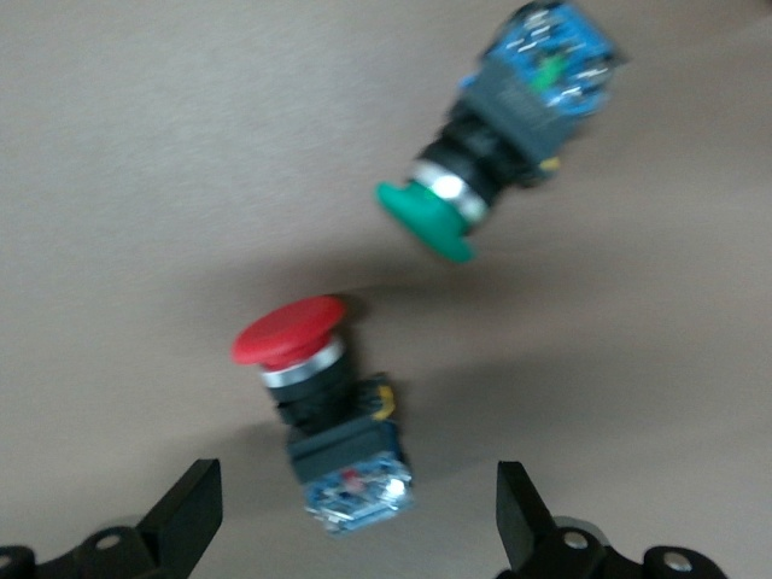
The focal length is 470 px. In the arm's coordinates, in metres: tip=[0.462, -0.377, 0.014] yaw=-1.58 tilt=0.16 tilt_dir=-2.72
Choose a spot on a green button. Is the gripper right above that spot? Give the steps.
Green button: pixel (495, 134)
Where the gripper would land: (360, 471)
Offset right in the image ~ 0.042 m
Offset up in the image ~ 0.111 m
Image right, in the arm's axes = (cos(yaw), sin(yaw)) = (cos(-1.58), sin(-1.58)) = (-0.009, -1.000)
Image up, in the arm's axes = (-sin(yaw), cos(yaw)) = (1.000, -0.009)
Move = offset right * image right + offset up * image up = 0.042 * (-0.009, -1.000) + 0.111 * (1.000, -0.009) = (0.111, -0.043) m
Target = tip + move = (0.462, -0.377) + (0.111, -0.043) = (0.573, -0.420) m
Length of the move = sqrt(0.111**2 + (-0.043)**2) = 0.119 m
Lined up (within 0.02 m)? 0.119 >= 0.02, so no
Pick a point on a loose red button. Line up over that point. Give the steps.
Loose red button: pixel (319, 409)
Where the gripper would land: (360, 471)
Offset right in the image ~ -0.012 m
Offset up in the image ~ 0.026 m
Image right, in the arm's axes = (cos(yaw), sin(yaw)) = (cos(-1.58), sin(-1.58)) = (-0.009, -1.000)
Image up, in the arm's axes = (-sin(yaw), cos(yaw)) = (1.000, -0.009)
Move = offset right * image right + offset up * image up = -0.012 * (-0.009, -1.000) + 0.026 * (1.000, -0.009) = (0.026, 0.012) m
Target = tip + move = (0.462, -0.377) + (0.026, 0.012) = (0.488, -0.365) m
Length of the move = sqrt(0.026**2 + 0.012**2) = 0.029 m
Lined up to begin with (within 0.02 m)? 0.029 >= 0.02, so no
